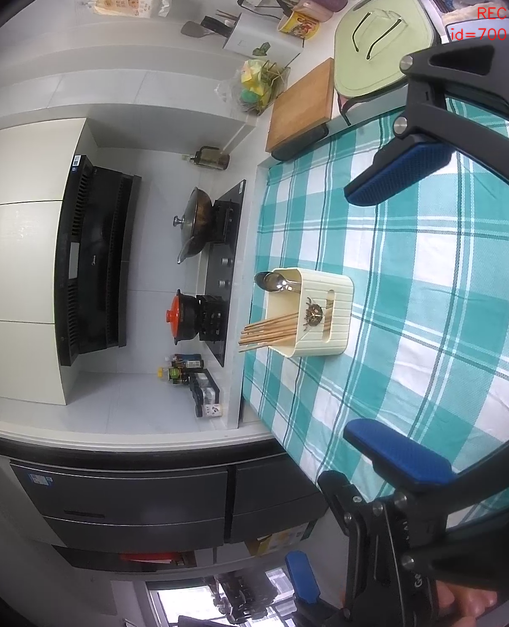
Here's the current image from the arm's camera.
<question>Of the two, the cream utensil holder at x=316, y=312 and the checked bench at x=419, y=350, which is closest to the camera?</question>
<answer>The checked bench</answer>
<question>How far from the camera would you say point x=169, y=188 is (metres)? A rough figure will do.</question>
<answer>1.22 metres</answer>
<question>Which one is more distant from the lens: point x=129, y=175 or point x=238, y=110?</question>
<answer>Point x=129, y=175</answer>
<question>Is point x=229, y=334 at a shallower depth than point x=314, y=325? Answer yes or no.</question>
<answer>No</answer>
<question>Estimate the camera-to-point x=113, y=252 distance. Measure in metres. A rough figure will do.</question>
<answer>1.10 metres</answer>
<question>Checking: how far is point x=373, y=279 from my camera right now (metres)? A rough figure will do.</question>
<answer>0.43 metres</answer>
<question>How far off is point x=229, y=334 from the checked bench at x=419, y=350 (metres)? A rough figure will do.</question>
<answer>0.73 metres</answer>
